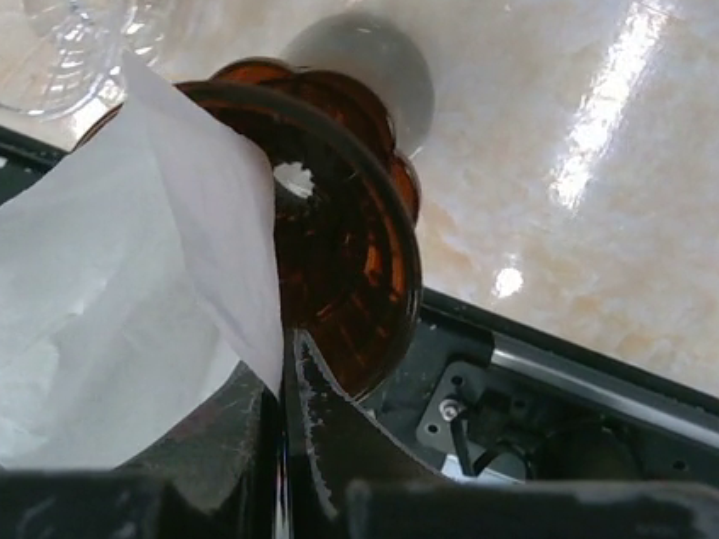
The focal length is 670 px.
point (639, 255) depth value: 37.7 centimeters
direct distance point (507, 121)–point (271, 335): 27.1 centimeters
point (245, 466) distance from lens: 7.4 centimeters
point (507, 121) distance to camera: 35.6 centimeters
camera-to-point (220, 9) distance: 35.1 centimeters
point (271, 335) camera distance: 11.8 centimeters
